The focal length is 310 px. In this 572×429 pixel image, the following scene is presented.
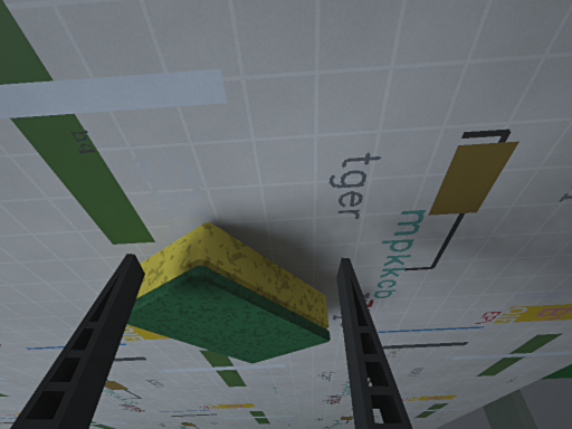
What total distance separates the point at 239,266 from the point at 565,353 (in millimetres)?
335

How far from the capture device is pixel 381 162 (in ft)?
0.367

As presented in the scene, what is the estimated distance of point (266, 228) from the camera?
0.455 feet

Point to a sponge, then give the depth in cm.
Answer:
(228,299), 12.8 cm

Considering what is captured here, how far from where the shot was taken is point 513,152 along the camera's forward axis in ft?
0.361

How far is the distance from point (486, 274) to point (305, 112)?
0.482 ft

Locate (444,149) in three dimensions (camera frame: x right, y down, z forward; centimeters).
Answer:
(5.5, -2.3, 10.8)

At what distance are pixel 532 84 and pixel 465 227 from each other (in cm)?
6.7

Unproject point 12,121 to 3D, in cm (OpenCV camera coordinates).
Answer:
(-8.4, -2.9, 9.6)

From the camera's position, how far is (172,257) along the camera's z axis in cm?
13.4

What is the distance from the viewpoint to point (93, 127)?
0.323 feet

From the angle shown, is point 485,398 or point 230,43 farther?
point 485,398

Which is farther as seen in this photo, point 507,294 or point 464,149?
point 507,294

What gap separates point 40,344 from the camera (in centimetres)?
23.8

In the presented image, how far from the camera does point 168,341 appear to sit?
0.784ft

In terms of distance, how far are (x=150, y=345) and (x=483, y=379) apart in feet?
1.169

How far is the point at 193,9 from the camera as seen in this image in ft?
0.246

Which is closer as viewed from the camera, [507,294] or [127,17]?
[127,17]
